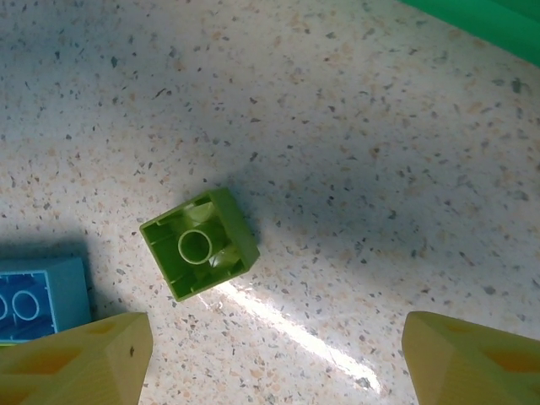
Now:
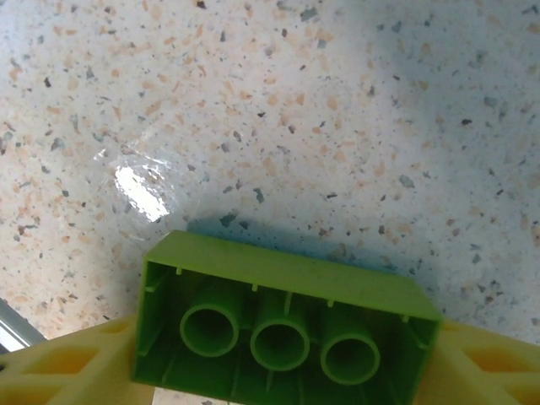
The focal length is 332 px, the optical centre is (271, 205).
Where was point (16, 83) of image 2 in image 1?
out of view
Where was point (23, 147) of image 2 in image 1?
out of view
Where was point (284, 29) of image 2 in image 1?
[39, 216]
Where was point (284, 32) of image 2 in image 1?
[40, 217]
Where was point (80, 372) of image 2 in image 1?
on the gripper
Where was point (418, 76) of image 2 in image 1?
[102, 218]
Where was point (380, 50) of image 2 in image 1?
[81, 212]
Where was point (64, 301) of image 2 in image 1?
out of view
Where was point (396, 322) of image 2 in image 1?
on the gripper
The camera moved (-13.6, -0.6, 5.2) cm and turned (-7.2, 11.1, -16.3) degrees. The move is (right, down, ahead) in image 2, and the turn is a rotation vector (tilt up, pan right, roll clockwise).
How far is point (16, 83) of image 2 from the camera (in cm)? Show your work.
Match in image 1: out of view, so can't triangulate
Depth ≈ 8.3 cm
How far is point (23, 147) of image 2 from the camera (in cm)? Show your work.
Match in image 1: out of view, so can't triangulate
Depth ≈ 8.7 cm
